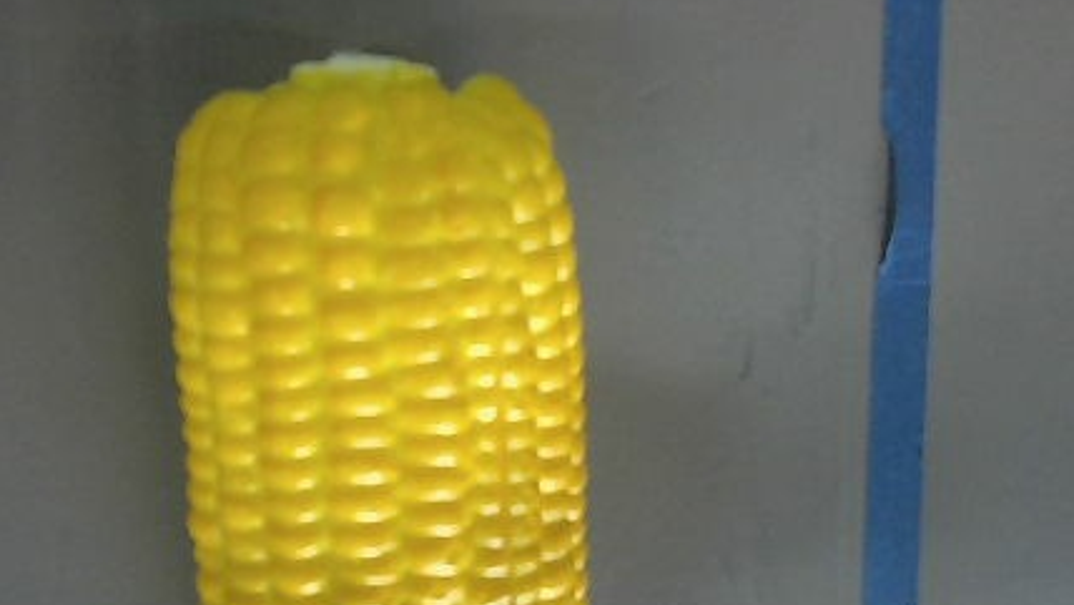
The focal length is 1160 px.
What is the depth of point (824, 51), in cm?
17.8
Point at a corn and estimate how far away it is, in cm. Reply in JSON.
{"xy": [377, 297], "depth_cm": 12.7}
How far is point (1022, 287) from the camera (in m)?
0.188
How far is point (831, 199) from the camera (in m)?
0.181
